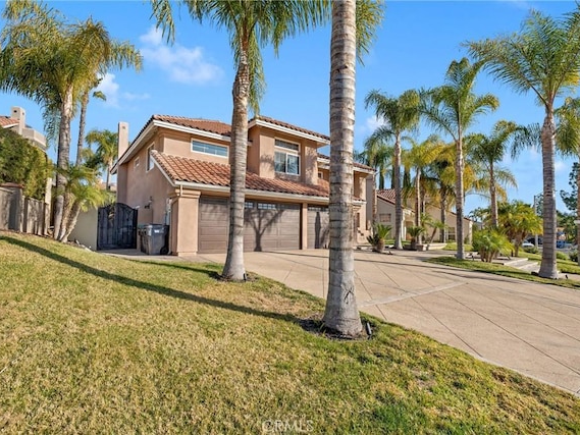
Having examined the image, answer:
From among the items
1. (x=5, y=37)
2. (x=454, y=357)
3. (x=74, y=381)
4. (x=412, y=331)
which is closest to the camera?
(x=74, y=381)

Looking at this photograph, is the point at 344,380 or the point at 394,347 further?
the point at 394,347

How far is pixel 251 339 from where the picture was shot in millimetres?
4259

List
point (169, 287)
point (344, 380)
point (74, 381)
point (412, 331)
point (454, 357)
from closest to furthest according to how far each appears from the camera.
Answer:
point (74, 381) → point (344, 380) → point (454, 357) → point (412, 331) → point (169, 287)

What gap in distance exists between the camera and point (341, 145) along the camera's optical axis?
488cm

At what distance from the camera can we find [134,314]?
4.55m

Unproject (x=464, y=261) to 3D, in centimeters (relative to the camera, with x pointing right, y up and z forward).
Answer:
(847, -213, 1503)

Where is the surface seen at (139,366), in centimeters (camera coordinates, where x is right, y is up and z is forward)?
(-161, -159, 331)

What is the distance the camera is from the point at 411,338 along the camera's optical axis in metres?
4.76

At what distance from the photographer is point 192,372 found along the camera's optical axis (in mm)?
3353

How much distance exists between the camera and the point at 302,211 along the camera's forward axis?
58.1 feet

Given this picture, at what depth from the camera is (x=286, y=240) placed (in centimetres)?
1708

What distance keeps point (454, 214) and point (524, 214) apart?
23873mm

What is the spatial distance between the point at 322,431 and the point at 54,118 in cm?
1712

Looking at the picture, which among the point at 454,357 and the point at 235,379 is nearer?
the point at 235,379

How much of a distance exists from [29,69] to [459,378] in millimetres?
13758

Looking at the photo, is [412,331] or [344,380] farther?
[412,331]

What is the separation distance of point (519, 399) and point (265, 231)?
13461mm

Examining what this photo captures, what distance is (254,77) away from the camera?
9892 mm

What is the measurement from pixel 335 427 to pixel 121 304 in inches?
147

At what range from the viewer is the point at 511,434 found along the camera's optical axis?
115 inches

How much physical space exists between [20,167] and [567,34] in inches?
771

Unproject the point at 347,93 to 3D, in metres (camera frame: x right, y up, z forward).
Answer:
(0.91, 1.98, 4.91)
